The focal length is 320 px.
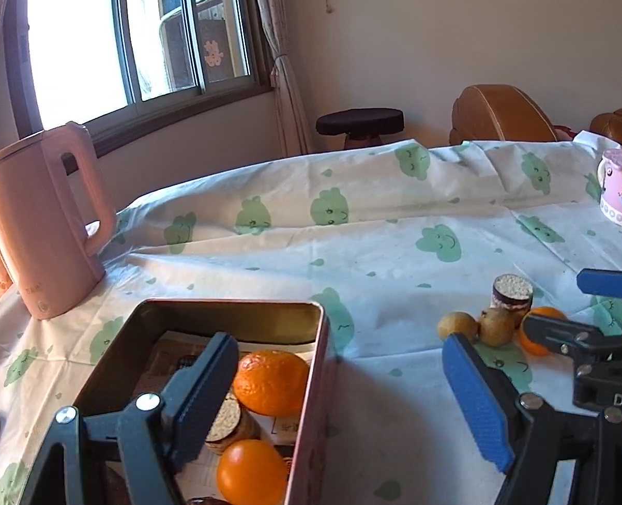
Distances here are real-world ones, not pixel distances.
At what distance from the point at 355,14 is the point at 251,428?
2.58m

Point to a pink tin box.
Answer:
(308, 417)

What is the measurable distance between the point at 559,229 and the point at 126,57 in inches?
62.73

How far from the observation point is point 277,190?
375 mm

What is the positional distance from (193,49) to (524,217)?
1845mm

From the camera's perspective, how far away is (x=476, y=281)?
0.781 feet

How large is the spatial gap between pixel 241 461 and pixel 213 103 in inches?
70.83

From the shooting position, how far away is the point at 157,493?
1.77 inches

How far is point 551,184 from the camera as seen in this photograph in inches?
12.82

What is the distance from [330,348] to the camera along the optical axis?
0.18m

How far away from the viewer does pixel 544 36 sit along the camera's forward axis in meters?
1.44

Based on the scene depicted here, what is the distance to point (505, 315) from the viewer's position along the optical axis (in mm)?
177

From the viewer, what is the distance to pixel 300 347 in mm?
214

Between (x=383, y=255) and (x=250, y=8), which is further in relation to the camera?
(x=250, y=8)

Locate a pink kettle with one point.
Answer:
(41, 221)

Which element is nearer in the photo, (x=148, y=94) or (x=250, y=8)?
(x=148, y=94)

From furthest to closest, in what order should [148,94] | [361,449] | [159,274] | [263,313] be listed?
[148,94]
[159,274]
[263,313]
[361,449]

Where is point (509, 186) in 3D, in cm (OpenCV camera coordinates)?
(24.7, -8.4, 33.4)

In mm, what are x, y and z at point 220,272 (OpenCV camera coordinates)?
(-91, 19, 306)

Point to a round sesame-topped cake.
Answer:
(512, 293)
